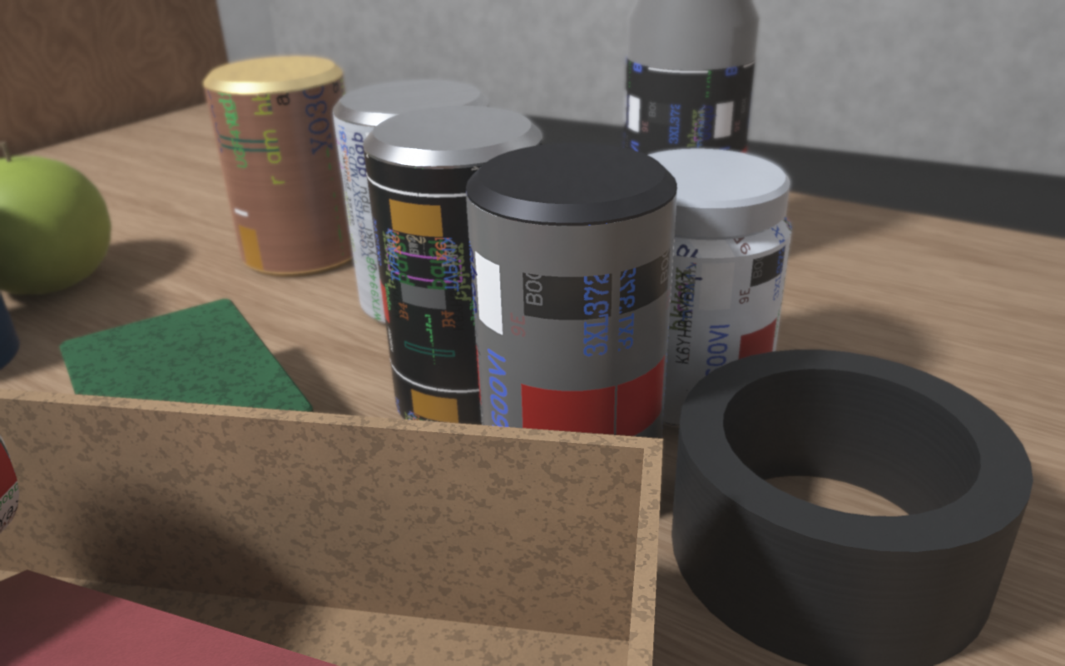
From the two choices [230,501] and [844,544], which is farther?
[230,501]

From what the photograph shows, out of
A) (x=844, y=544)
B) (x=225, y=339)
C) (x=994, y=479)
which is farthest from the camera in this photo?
(x=225, y=339)

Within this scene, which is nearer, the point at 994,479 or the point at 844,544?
the point at 844,544

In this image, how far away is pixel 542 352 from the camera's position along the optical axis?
0.259 m

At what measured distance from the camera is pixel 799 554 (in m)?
0.229

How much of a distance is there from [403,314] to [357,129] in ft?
0.349

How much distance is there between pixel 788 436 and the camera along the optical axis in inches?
12.25

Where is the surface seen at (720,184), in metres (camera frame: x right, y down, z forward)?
(0.069, -0.055, 0.312)

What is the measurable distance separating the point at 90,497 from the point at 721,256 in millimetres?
223

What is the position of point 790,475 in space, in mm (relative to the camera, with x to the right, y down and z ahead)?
(98, 54, 321)

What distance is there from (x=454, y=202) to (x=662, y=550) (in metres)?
0.139

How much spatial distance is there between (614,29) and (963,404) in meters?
3.148

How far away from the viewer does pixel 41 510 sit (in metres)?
0.266

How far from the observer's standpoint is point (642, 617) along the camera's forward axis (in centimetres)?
16.9

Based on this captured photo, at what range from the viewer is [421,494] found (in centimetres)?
23.7

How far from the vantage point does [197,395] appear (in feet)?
1.034

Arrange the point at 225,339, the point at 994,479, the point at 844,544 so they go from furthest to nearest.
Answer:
the point at 225,339, the point at 994,479, the point at 844,544

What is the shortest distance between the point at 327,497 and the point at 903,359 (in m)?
0.277

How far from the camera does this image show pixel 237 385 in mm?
321

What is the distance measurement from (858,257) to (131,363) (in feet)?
1.262

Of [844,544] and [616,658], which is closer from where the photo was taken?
[844,544]

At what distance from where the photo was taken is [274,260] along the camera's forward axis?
1.563ft

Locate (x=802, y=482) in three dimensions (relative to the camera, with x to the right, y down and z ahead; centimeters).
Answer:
(10.2, 5.6, 31.7)
